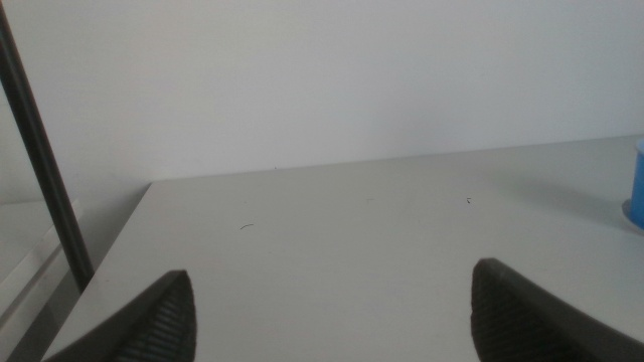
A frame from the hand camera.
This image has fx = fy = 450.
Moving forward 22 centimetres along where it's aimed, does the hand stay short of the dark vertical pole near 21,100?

Yep.

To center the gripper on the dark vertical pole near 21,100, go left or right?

left

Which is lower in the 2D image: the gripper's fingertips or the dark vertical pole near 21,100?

The gripper's fingertips.

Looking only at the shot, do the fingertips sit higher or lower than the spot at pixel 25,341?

Higher.

